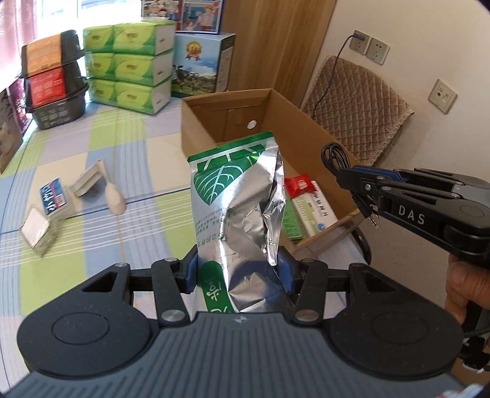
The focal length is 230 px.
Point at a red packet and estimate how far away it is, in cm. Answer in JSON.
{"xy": [302, 185], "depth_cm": 40.8}
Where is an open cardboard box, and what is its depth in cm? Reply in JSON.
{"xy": [309, 129], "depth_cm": 42.2}
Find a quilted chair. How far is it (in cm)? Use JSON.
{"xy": [358, 113], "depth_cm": 71.1}
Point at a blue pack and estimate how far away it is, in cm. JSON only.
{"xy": [52, 196], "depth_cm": 31.0}
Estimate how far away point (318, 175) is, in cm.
44.4
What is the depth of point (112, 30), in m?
0.380
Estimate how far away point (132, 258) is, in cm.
31.4
